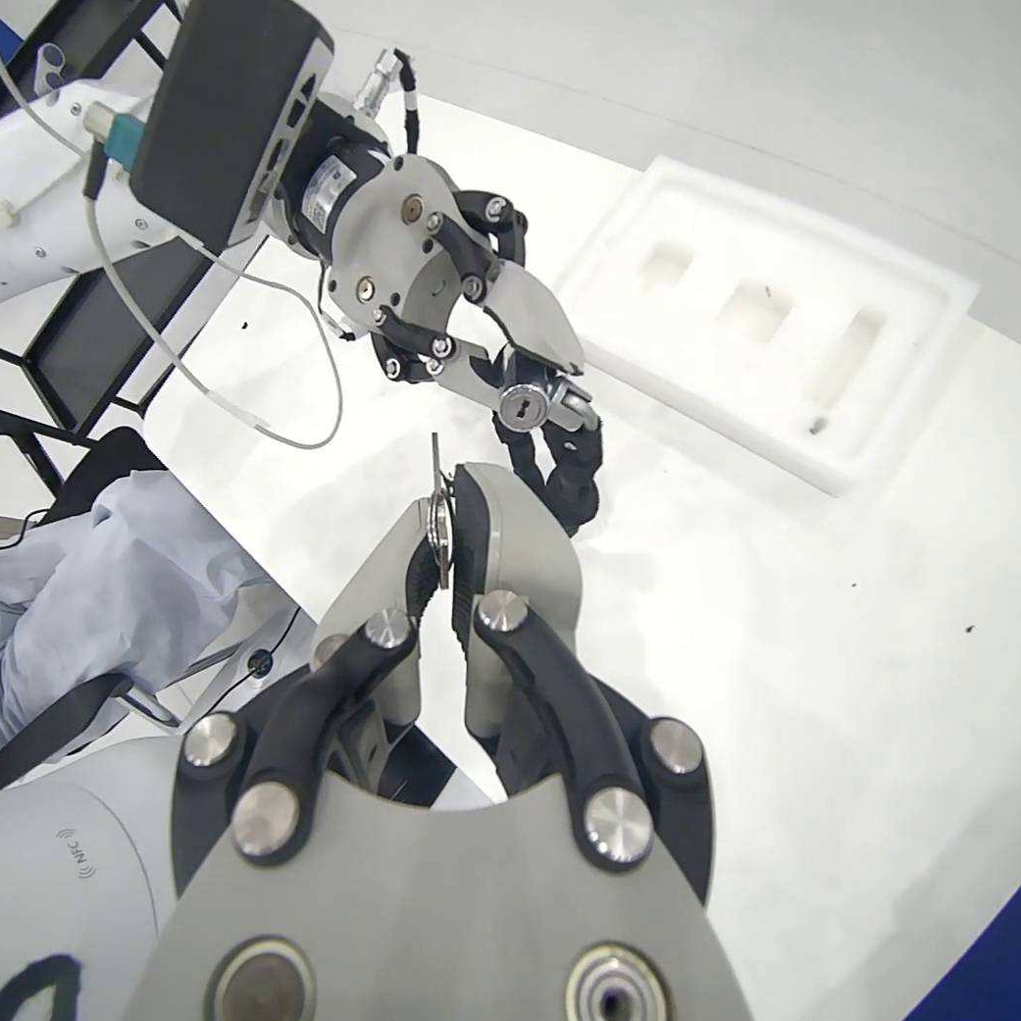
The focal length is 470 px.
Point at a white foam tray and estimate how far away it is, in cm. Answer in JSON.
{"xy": [746, 310], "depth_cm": 41.3}
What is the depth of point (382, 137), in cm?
22.8
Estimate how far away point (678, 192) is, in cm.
43.9
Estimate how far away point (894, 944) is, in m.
0.313
